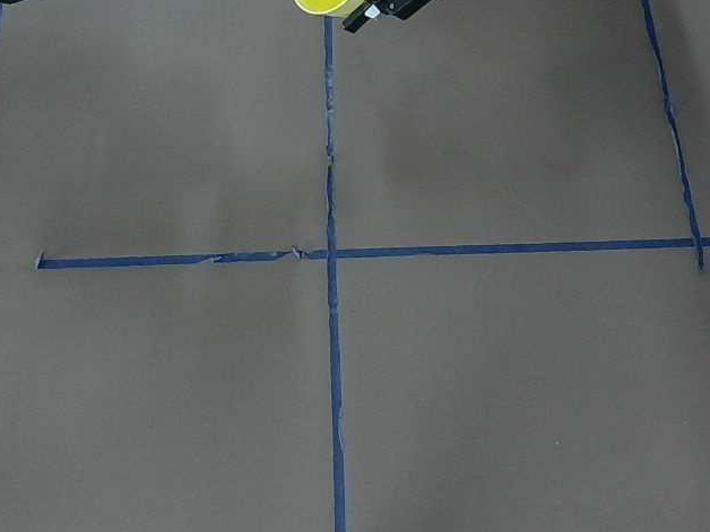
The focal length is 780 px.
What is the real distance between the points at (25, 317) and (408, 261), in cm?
39.7
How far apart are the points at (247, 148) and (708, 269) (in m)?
0.523
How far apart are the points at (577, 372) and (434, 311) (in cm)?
15.6
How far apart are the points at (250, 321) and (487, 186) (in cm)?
29.7
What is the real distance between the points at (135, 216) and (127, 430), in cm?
22.1
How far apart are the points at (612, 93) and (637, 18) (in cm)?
11.5
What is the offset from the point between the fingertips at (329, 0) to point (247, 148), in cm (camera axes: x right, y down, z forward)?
-10.2, 14.1, 12.4
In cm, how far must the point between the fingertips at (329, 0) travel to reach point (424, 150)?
22.1
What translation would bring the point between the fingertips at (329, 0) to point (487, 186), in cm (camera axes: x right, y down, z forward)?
16.9, 18.4, 12.2
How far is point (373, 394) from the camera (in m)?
0.777
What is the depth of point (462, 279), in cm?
82.4
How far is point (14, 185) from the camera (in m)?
0.851
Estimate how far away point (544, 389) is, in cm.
78.7
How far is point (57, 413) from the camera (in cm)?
75.7
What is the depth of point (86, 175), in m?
0.857
